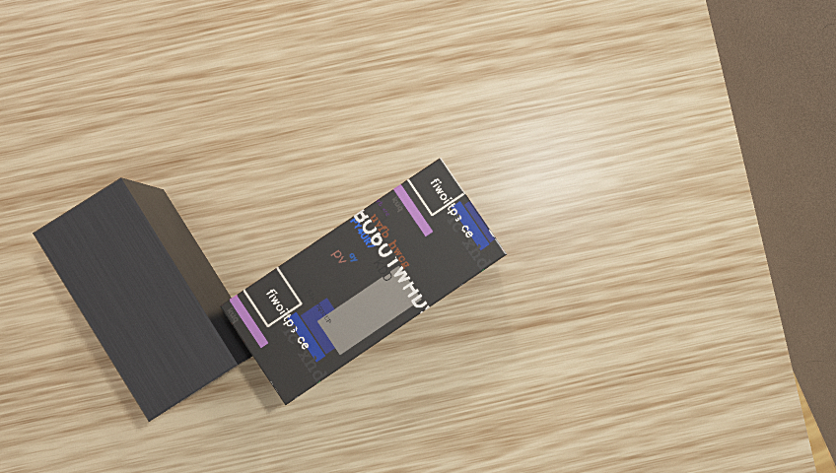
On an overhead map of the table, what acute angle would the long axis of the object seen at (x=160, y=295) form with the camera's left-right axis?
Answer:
57 degrees.
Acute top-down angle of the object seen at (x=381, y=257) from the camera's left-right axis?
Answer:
34 degrees.
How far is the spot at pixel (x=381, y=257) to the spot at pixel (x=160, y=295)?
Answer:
98mm.
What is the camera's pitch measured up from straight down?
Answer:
2 degrees.
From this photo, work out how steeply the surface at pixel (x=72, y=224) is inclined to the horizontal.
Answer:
0 degrees.
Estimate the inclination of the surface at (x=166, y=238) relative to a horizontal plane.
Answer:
90 degrees.
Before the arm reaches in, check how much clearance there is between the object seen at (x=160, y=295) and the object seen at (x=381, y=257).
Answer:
4mm.
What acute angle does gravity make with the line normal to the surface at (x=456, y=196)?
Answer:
0 degrees.
